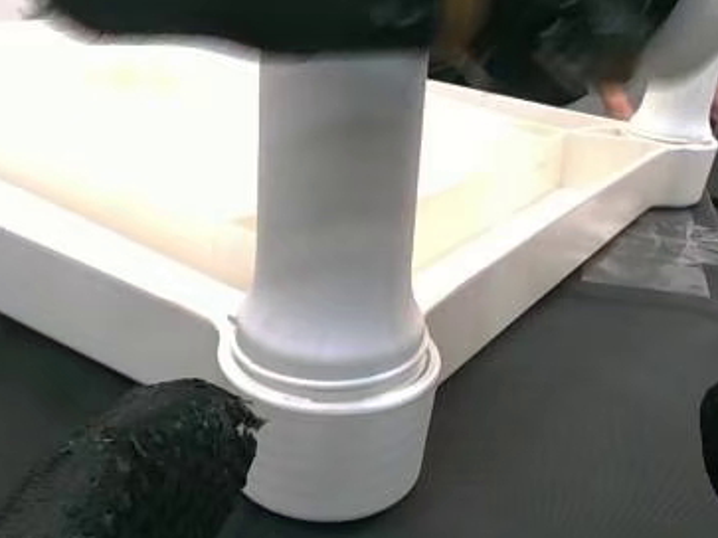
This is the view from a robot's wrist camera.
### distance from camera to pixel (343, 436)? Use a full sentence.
In this image, the depth of pixel (343, 436) is roughly 0.208 m.

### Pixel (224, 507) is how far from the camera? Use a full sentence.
Pixel (224, 507) is at a depth of 0.093 m.

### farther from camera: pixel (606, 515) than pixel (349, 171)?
yes

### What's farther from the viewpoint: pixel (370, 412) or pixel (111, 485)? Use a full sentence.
Checking pixel (370, 412) against pixel (111, 485), the farther from the camera turns out to be pixel (370, 412).

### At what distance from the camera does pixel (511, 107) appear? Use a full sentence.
The distance between the lens and pixel (511, 107) is 0.551 m.

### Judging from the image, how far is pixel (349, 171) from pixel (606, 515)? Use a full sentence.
Going straight from pixel (349, 171) to pixel (606, 515) covers 0.146 m.

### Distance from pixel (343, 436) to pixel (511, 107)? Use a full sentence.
distance from pixel (511, 107) to pixel (343, 436) is roughly 0.390 m

